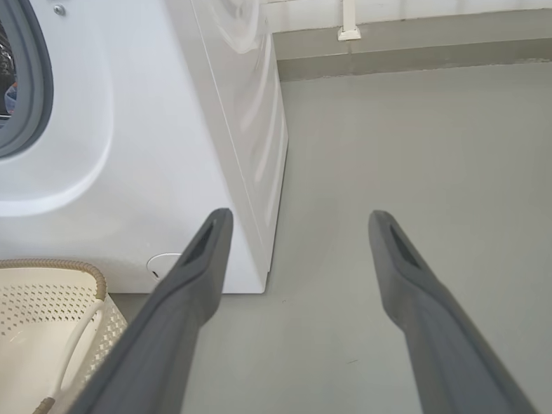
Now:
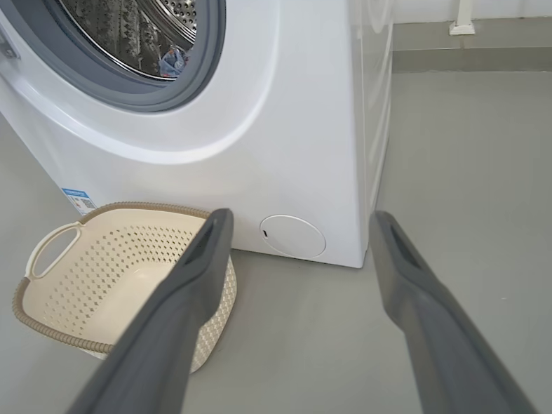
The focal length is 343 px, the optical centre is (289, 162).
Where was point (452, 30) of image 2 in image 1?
[340, 36]
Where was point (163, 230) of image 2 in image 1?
[37, 287]
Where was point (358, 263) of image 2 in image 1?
[259, 288]
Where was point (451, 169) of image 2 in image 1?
[346, 173]
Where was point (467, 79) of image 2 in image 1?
[359, 81]
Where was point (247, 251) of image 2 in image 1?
[142, 294]
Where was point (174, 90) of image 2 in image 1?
[9, 133]
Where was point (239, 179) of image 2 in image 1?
[108, 222]
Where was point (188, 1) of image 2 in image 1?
hidden
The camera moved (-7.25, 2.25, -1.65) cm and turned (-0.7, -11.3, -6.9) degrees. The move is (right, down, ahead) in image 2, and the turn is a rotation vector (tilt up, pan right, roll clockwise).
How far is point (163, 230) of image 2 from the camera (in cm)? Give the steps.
In image 1: (37, 287)
Lens distortion: too large to triangulate
Depth by eye ~ 55.9 cm
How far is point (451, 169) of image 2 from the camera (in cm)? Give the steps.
In image 1: (346, 173)
Lens distortion: small
With the camera's turn undone = (346, 173) rotated by (0.7, 11.3, 6.9) degrees = (417, 181)
Disparity in x = 417 - 451 = -34 px
Pixels from centre = 417 - 289 = 128 px
Depth = (focal length * move right - pixels from centre * move ahead) / disparity = (343 * (-7.25) - 128 * (-1.65)) / (-34) = (-2486.75 - (-211.2)) / (-34) = -2275.55 / (-34) = 66.9 cm
